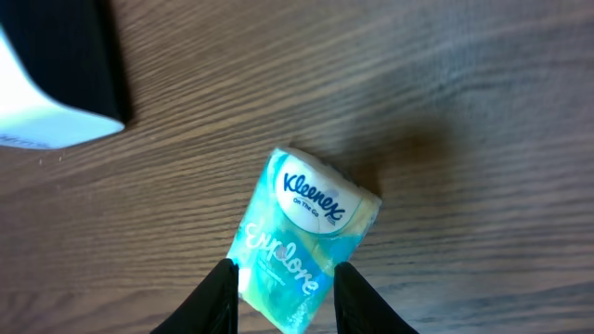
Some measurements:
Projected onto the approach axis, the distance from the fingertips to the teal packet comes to 31 mm.
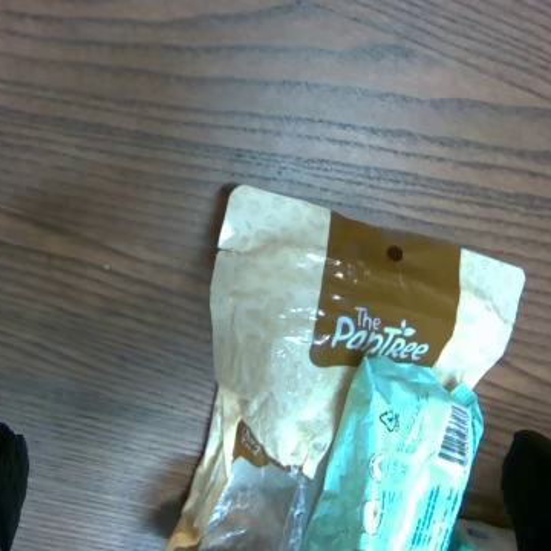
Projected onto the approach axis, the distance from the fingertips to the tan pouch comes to 107 mm.
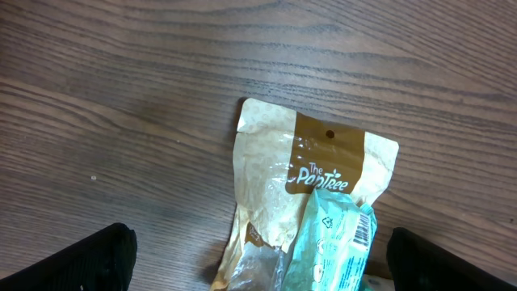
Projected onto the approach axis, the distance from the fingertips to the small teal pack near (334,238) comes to 78 mm.
